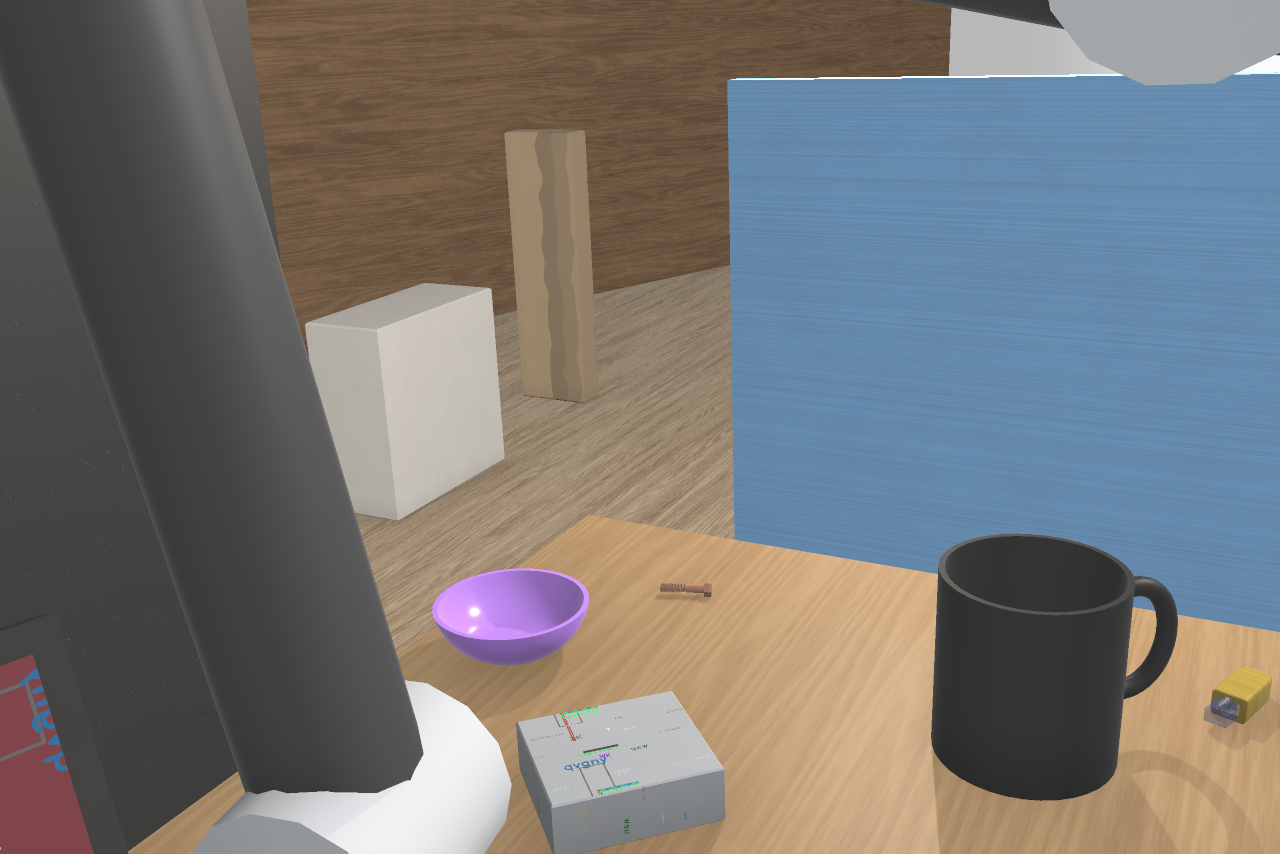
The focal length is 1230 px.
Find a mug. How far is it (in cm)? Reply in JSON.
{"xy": [1036, 668], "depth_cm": 54.9}
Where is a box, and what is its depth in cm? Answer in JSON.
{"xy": [619, 773], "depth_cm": 55.5}
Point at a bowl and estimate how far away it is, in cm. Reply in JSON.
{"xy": [511, 614], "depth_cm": 75.1}
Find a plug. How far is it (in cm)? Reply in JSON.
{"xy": [1238, 697], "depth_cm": 62.0}
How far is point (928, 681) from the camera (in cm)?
67.3
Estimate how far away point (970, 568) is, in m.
0.619
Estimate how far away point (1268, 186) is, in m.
0.905
